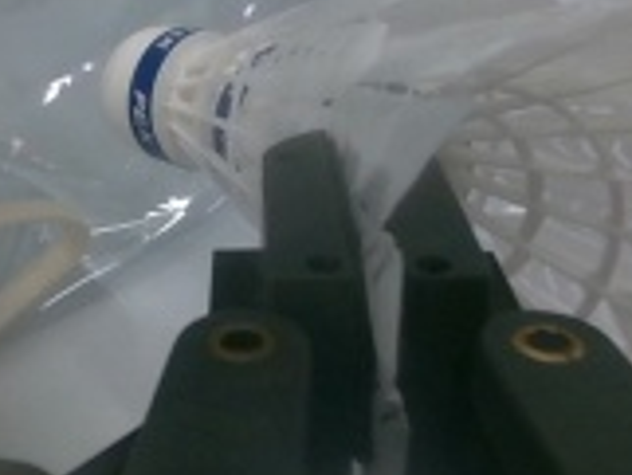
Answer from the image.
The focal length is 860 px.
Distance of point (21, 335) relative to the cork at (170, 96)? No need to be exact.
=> 6 inches
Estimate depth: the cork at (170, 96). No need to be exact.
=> 7 inches
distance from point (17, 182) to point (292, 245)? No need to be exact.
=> 11 inches
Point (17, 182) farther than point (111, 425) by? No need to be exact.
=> 2 inches
